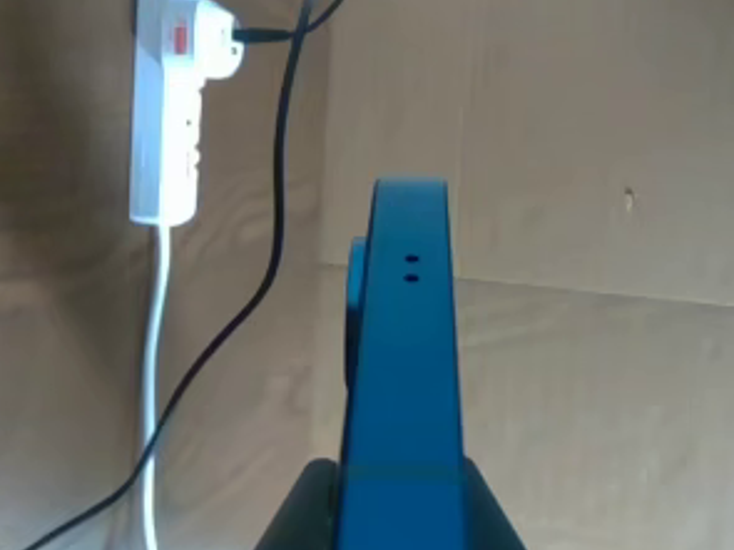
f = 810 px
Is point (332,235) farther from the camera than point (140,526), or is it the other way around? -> point (332,235)
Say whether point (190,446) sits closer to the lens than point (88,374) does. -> no
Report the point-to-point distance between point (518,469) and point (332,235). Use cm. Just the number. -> 35.9
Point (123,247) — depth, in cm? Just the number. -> 54.2
